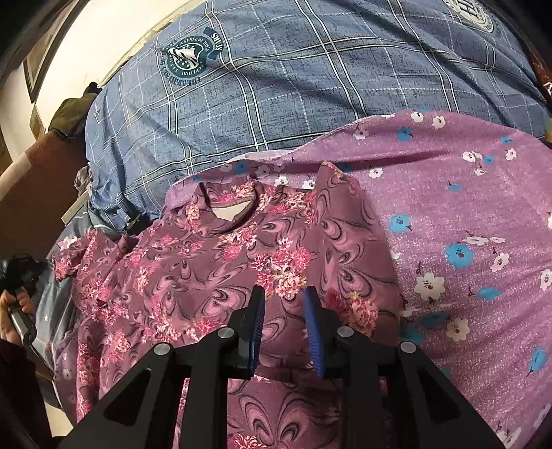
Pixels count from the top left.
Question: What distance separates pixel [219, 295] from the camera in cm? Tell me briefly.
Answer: It's roughly 17.4 centimeters from the lens.

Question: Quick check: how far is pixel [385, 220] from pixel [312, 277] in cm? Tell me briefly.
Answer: I get 9.1 centimeters.

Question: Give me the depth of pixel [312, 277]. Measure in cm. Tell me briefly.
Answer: 16.7 centimeters or so.

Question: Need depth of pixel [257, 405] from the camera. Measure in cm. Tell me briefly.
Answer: About 10.4 centimeters from the camera.

